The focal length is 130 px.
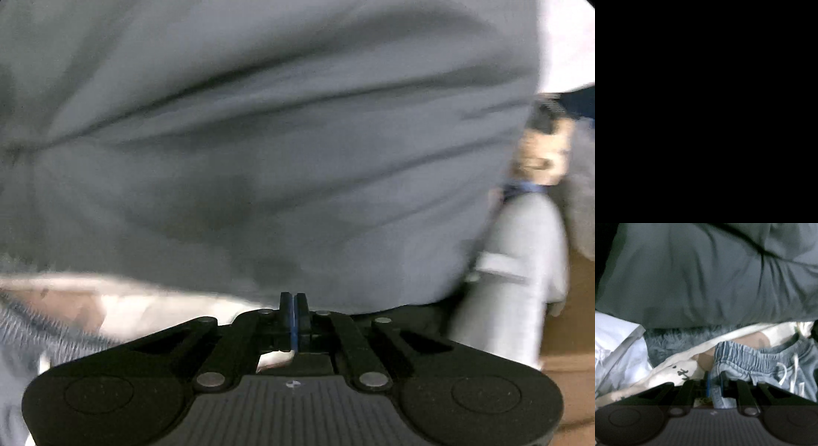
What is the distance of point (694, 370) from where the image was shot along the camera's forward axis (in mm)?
196

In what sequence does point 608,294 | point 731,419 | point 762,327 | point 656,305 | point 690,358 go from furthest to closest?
1. point 762,327
2. point 690,358
3. point 656,305
4. point 608,294
5. point 731,419

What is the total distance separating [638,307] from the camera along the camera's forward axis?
0.482ft

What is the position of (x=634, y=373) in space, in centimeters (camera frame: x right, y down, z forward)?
(-11.4, 5.9, 17.3)

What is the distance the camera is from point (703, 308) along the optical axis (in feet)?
0.65

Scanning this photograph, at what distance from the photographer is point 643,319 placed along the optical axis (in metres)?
0.17

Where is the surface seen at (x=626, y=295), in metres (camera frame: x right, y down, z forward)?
(-0.095, -0.047, 0.127)

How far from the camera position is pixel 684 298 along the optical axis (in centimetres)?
17.2

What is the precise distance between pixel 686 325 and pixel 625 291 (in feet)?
0.40

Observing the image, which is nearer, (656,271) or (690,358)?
(656,271)

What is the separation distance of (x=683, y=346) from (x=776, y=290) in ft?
0.71

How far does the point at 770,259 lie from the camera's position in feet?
0.59

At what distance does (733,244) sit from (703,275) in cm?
6.3

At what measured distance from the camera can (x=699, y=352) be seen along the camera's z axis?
231mm

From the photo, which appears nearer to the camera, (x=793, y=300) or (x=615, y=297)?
(x=615, y=297)

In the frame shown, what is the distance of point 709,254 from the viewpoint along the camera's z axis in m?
0.14

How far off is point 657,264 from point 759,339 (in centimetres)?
26.1

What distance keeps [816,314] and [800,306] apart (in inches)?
4.43

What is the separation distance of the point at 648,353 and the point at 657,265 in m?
0.15

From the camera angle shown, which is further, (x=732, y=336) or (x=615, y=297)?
(x=732, y=336)

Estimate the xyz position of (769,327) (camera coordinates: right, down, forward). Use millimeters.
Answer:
(170, -20, 317)

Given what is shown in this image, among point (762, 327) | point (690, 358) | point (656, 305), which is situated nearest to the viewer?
point (656, 305)

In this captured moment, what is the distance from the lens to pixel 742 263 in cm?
16.8
